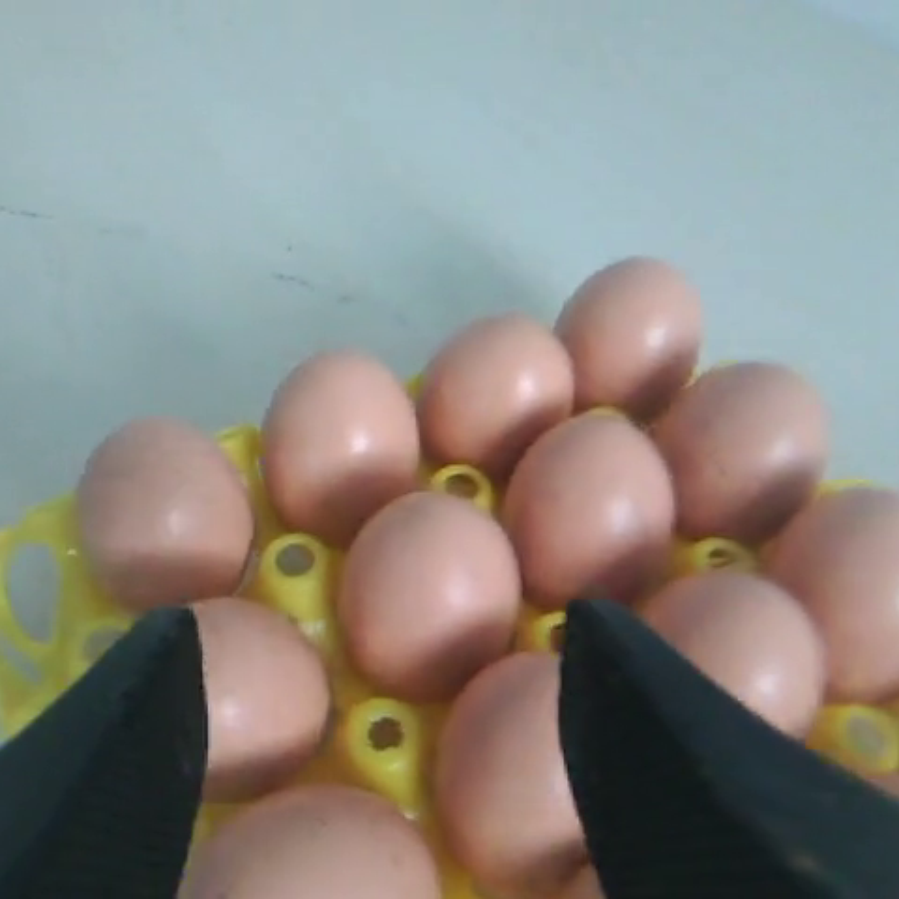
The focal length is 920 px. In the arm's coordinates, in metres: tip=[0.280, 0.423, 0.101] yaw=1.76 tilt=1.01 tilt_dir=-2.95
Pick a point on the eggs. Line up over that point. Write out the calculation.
Eggs: pixel (427, 590)
Where the gripper would land: (365, 812)
Gap right in the picture ≈ 0.013 m
Gap up in the picture ≈ 0.045 m
Picture right, in the arm's axes = (cos(yaw), sin(yaw)) = (cos(1.76), sin(1.76)) = (-0.188, 0.982)
Picture up, in the arm's axes = (-sin(yaw), cos(yaw)) = (-0.982, -0.188)
Move = gap right × picture right + gap up × picture up = 0.013 × (-0.188, 0.982) + 0.045 × (-0.982, -0.188) = (-0.047, 0.004) m
Target = tip + move = (0.280, 0.423) + (-0.047, 0.004) = (0.233, 0.427) m
Length of the move = √((-0.047)² + 0.004²) = 0.047 m
Already lined up (within 0.02 m)? 0.047 ≥ 0.02, so no
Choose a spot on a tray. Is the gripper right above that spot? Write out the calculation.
Tray: pixel (17, 590)
Where the gripper would land: (365, 812)
Gap right in the picture ≈ -0.096 m
Gap up in the picture ≈ 0.071 m
Picture right, in the arm's axes = (cos(yaw), sin(yaw)) = (cos(1.76), sin(1.76)) = (-0.188, 0.982)
Picture up, in the arm's axes = (-sin(yaw), cos(yaw)) = (-0.982, -0.188)
Move = gap right × picture right + gap up × picture up = -0.096 × (-0.188, 0.982) + 0.071 × (-0.982, -0.188) = (-0.052, -0.108) m
Target = tip + move = (0.280, 0.423) + (-0.052, -0.108) = (0.228, 0.315) m
Length of the move = √((-0.052)² + (-0.108)²) = 0.120 m
Lined up (within 0.02 m)? 0.120 ≥ 0.02, so no
